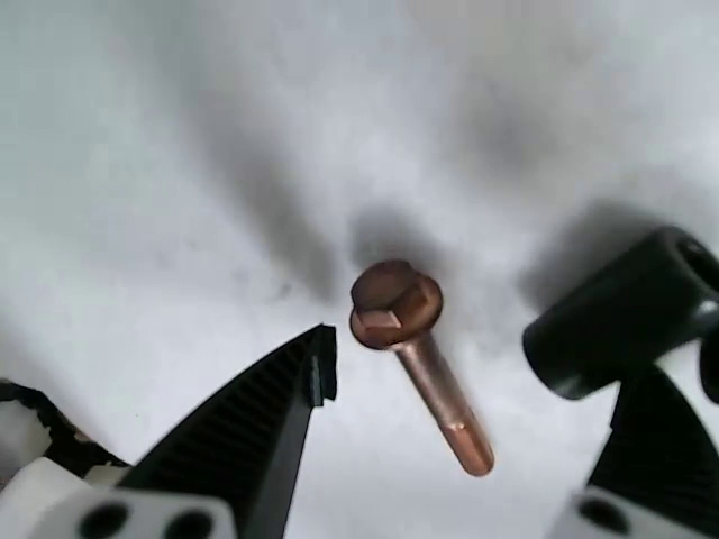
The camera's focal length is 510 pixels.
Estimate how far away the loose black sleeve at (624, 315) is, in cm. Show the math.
Actual size ≈ 1.8 cm
Endpoints: (594, 273), (656, 358)
Apparent size = √((656 - 594)² + (358 - 273)²) = 105 px
Distance = focal length · actual size / apparent size = 510 · 1.8 / 105 = 8.7 cm
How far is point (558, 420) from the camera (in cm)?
12.6
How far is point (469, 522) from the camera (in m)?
0.167
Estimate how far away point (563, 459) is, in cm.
13.4
